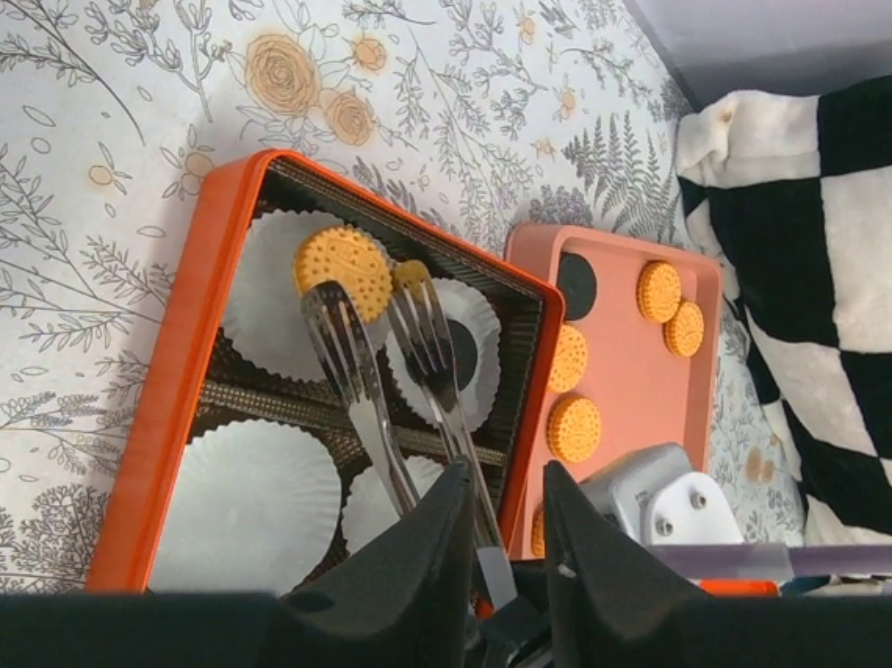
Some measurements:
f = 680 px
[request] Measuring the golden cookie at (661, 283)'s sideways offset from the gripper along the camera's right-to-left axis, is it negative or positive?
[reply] Negative.
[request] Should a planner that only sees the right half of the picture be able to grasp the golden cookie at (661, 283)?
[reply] Yes.
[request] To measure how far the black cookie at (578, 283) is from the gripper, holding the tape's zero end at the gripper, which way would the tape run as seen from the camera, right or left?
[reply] Right.
